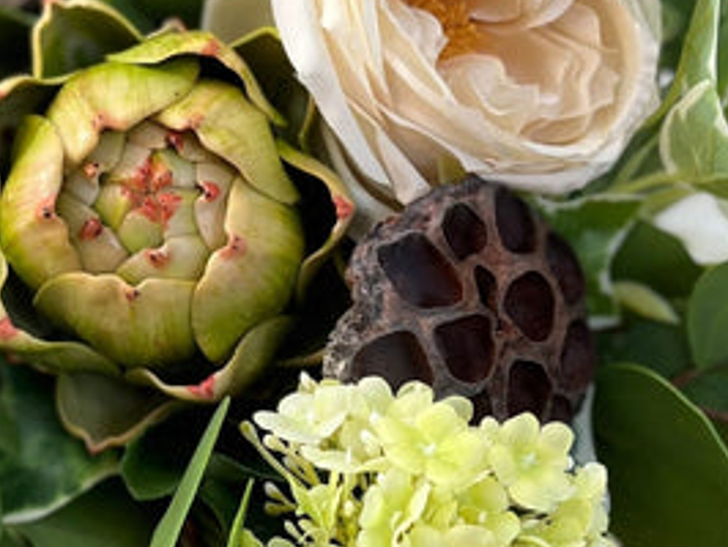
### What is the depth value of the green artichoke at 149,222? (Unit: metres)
About 0.637 metres

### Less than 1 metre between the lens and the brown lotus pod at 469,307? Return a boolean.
True

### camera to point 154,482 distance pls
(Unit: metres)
About 0.652 metres

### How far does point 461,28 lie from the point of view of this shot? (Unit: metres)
About 0.670 metres

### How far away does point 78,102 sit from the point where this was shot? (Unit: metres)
About 0.647 metres

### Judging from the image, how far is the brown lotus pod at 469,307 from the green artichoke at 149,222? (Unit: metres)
About 0.087 metres

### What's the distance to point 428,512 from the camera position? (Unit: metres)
About 0.572 metres

